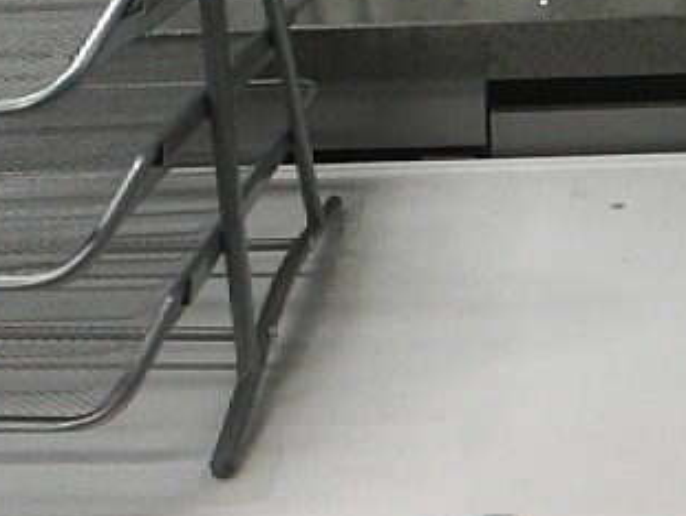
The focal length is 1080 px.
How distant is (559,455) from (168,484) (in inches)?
6.27

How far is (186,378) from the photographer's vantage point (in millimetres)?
522

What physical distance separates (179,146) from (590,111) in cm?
38.7

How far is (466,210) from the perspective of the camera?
2.199 ft

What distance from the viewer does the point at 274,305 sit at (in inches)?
21.23

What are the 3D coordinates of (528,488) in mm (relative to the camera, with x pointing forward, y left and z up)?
(418, -72, -90)

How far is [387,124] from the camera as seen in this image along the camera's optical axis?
75.1cm

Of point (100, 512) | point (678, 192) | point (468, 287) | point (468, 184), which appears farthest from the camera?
point (468, 184)

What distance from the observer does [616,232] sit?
621 mm

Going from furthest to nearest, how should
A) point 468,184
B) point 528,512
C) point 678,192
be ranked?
point 468,184 → point 678,192 → point 528,512

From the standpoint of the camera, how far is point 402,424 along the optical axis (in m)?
0.47

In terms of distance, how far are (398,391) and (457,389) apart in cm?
2.7

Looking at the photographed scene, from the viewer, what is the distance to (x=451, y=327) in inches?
21.32

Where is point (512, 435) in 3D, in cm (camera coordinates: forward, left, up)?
(45.1, -7.1, -7.5)

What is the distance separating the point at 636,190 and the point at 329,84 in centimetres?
21.8

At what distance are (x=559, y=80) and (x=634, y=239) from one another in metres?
0.17

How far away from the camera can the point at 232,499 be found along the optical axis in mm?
433

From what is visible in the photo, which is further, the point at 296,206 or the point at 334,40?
the point at 334,40

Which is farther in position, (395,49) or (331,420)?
(395,49)

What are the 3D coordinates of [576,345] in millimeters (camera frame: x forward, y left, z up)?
(513, -112, -42)

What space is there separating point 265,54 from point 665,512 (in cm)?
30.4

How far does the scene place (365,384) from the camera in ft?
1.65
